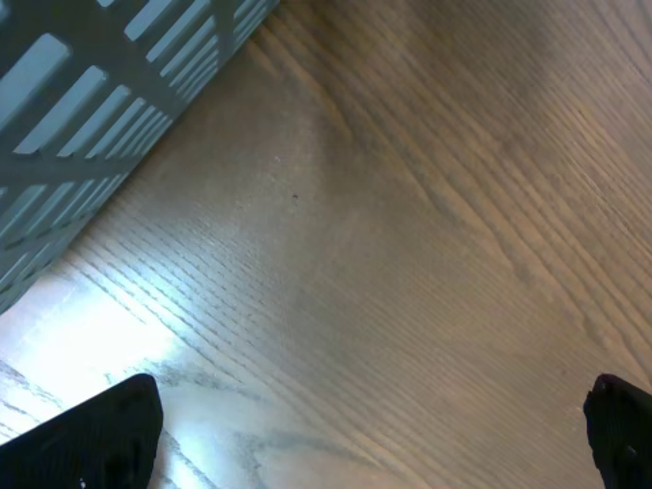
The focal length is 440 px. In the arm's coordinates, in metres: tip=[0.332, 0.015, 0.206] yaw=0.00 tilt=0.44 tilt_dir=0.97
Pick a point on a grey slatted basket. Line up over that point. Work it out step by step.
Grey slatted basket: at (69, 76)
Where the gripper would land: (288, 264)
Gap right in the image ≈ -0.067 m
Gap up in the image ≈ 0.074 m
Image right, in the arm's axes = (cos(yaw), sin(yaw)) = (cos(0.00), sin(0.00)) = (1.000, 0.000)
Image up, in the arm's axes = (-sin(yaw), cos(yaw)) = (0.000, 1.000)
Move = gap right × image right + gap up × image up = -0.067 × (1.000, 0.000) + 0.074 × (0.000, 1.000) = (-0.067, 0.074) m
Target = tip + move = (0.332, 0.015) + (-0.067, 0.074) = (0.265, 0.089) m
Distance to move = √((-0.067)² + 0.074²) = 0.100 m
Lined up to begin with (within 0.02 m)? 0.100 ≥ 0.02, so no
